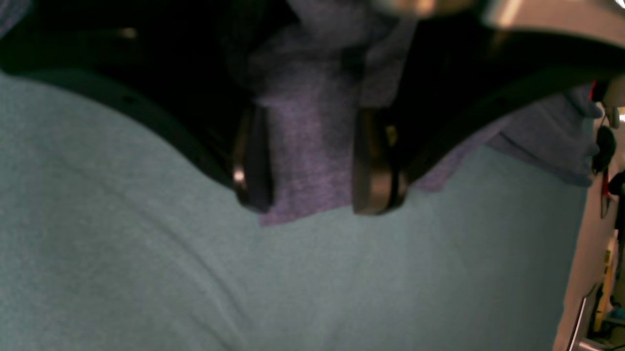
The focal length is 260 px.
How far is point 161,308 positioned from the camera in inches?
3.86

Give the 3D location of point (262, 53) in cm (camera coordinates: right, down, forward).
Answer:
(-2.1, -4.8, 10.3)

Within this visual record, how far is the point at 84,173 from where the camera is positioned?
0.273 feet

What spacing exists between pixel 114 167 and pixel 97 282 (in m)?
0.038

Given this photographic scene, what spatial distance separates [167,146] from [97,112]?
2.1cm

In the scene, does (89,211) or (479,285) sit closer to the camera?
(89,211)

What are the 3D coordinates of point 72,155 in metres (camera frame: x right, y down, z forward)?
(-0.074, -0.006, 0.081)

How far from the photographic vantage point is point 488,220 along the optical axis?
0.876ft

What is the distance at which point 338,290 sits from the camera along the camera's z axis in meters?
0.151

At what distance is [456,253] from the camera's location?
23.3 centimetres

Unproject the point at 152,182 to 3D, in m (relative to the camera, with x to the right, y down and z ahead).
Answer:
(-0.058, 0.002, 0.094)

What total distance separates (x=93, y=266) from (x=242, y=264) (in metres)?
0.051

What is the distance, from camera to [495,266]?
28.4cm

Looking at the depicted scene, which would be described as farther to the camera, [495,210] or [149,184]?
[495,210]

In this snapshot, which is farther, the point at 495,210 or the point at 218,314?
the point at 495,210

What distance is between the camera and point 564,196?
0.448 metres

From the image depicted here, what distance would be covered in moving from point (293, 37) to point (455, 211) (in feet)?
0.653

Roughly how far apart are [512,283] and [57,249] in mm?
409

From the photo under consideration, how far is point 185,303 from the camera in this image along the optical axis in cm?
10.3

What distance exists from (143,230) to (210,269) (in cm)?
3.0

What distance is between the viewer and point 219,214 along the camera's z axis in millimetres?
108

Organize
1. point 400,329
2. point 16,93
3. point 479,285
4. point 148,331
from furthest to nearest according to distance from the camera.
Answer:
point 479,285
point 400,329
point 148,331
point 16,93

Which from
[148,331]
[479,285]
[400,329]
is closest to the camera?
[148,331]
